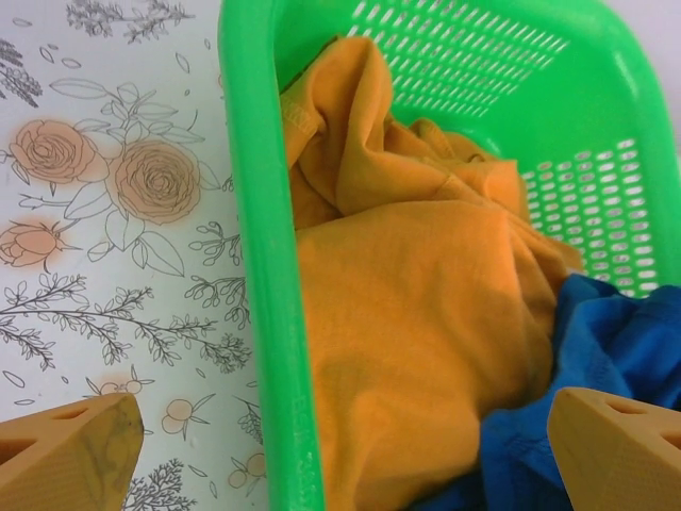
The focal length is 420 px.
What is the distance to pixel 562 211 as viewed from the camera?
0.916 feet

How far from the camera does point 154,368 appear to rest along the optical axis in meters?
0.18

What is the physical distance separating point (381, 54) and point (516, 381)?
15.3 cm

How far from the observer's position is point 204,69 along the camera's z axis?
0.685 feet

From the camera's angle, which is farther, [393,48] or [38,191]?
[393,48]

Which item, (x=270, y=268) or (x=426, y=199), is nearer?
(x=270, y=268)

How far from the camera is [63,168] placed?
173 millimetres

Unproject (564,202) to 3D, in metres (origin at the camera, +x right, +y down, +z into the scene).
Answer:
(0.153, -0.035, 0.278)

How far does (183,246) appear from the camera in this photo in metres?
0.20

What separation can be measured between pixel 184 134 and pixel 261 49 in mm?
99

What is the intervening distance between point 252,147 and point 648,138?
24.2 centimetres

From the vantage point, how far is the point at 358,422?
15.5 centimetres

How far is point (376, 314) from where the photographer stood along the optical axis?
167 millimetres

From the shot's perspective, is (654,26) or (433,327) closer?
(433,327)

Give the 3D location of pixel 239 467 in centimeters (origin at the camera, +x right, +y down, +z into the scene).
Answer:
(-4.6, 10.1, 19.7)

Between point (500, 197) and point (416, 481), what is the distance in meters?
0.15

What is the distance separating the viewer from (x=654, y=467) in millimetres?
64

